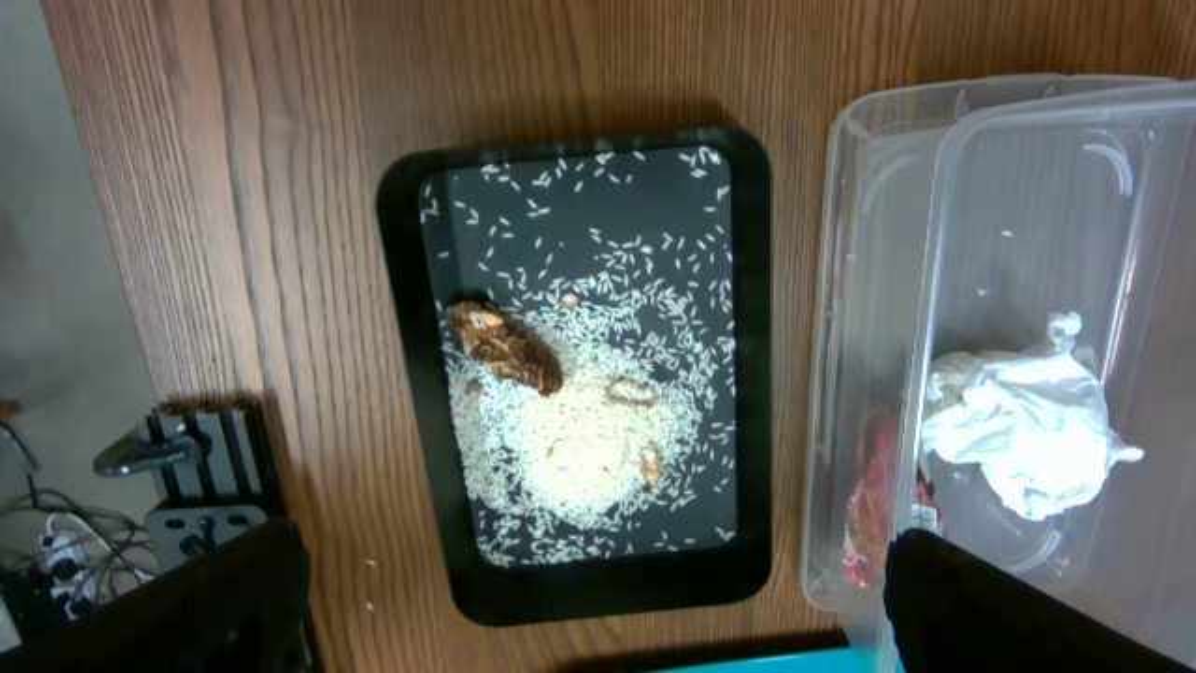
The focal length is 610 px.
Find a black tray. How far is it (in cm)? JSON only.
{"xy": [712, 572], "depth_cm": 39.4}
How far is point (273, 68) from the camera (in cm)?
29.6
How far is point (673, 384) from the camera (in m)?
0.354
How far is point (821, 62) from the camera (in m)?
0.308
